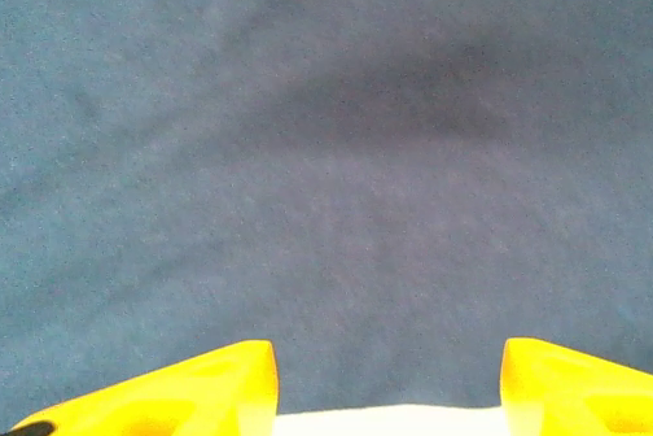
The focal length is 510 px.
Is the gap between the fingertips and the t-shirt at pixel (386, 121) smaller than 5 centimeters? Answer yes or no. No.
